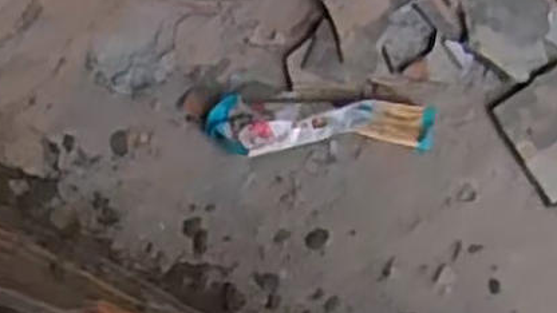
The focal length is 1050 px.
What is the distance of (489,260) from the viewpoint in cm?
112.9

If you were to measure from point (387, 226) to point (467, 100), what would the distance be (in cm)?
15.8

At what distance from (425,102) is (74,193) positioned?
37.8 cm

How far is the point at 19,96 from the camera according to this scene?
1042 millimetres

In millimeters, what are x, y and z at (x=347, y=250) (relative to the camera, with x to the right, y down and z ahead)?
(71, 98, 1099)

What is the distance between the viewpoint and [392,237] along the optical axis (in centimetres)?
110.5

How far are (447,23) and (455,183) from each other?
0.169 m

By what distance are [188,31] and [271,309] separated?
299 millimetres

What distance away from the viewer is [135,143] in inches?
41.94

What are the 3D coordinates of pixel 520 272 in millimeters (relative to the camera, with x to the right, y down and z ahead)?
(253, 121, 1130)

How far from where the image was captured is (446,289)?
3.662 feet

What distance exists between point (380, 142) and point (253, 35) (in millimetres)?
172

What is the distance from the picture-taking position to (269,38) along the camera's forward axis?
109.5cm

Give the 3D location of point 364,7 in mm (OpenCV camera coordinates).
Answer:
(89, -155, 1085)

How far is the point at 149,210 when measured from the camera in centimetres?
106.8

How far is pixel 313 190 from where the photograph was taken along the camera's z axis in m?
1.096

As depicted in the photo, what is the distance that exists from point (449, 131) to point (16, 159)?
0.452 metres

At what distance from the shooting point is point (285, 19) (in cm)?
109.7
